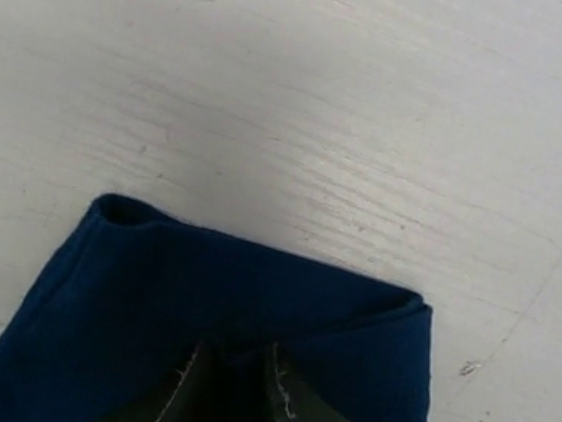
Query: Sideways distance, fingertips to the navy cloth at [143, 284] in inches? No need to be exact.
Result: 1 inch left
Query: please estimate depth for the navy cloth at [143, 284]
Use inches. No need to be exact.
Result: Approximately 6 inches
